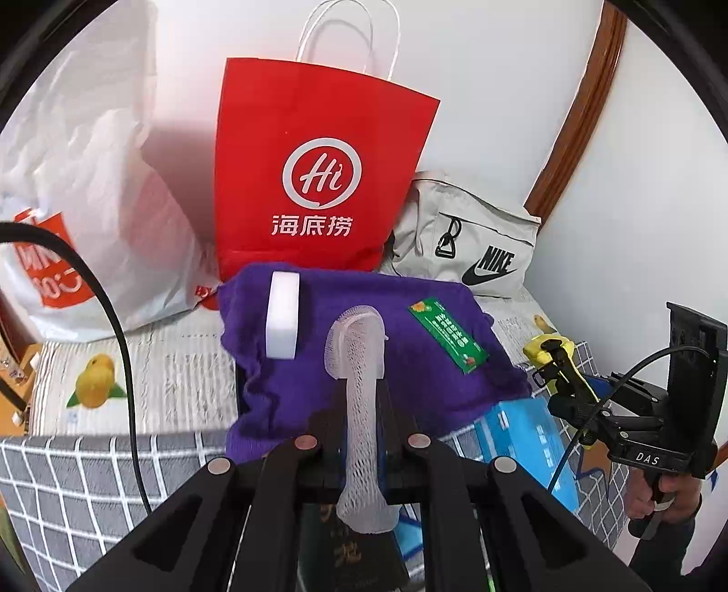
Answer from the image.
- Imagine a barrier running down the right edge of the frame. Which would be nearer to it sideways, the white foam block at [283, 314] or the beige Nike pouch?
- The beige Nike pouch
- If the photo is rotated 180 degrees, on which side of the beige Nike pouch does the white foam block at [283, 314] appear, right or left?
- Right
